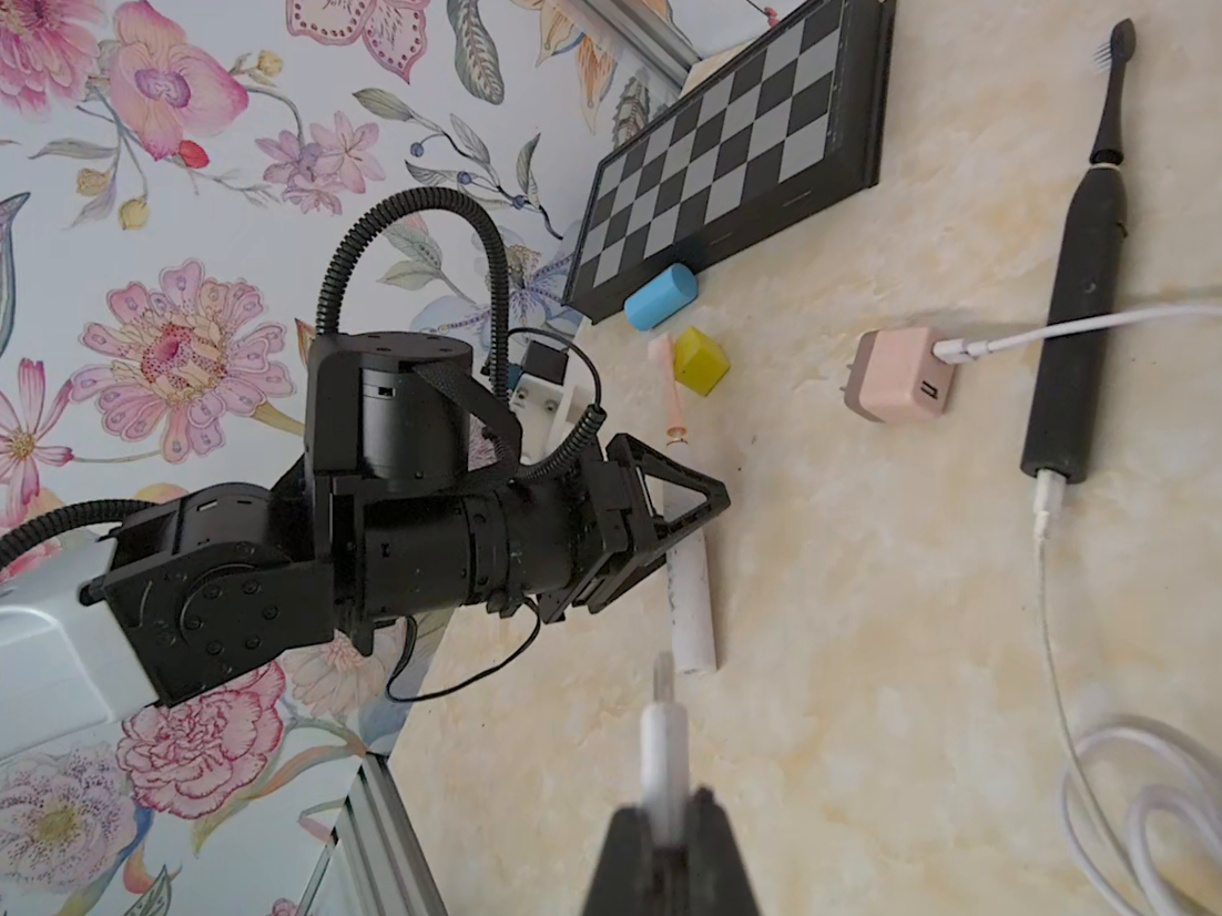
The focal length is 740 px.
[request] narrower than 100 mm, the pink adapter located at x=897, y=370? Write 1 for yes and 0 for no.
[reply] 1
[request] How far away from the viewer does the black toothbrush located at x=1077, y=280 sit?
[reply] Around 316 mm.
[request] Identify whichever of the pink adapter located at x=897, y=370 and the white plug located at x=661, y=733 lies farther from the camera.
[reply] The pink adapter.
